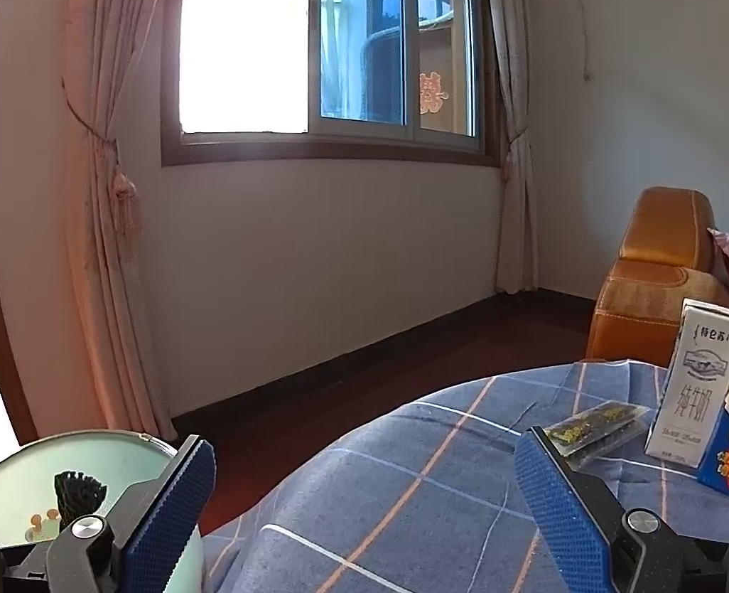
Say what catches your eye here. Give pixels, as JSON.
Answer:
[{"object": "window", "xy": [323, 25]}]

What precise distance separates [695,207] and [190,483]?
5.249 ft

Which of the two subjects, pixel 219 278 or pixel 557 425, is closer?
pixel 557 425

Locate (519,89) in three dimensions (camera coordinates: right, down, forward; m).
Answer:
(0.875, -1.180, 2.178)

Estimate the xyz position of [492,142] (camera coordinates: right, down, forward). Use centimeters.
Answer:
(72.1, -87.7, 231.1)

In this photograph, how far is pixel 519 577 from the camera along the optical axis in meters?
0.200

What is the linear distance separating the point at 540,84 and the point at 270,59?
178.7 cm

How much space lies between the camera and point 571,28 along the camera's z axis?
82.14 inches

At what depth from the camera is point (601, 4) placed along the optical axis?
6.258 feet

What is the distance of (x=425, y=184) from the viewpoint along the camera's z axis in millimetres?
1920

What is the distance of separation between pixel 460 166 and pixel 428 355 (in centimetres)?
93.9

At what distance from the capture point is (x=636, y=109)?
1.975m

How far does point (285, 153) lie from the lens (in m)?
1.370

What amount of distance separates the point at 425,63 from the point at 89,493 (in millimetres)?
2153

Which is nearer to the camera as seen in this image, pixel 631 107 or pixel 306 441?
pixel 306 441

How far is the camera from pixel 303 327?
1.570 metres

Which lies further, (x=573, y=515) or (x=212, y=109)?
(x=212, y=109)

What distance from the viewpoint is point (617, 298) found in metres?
1.001
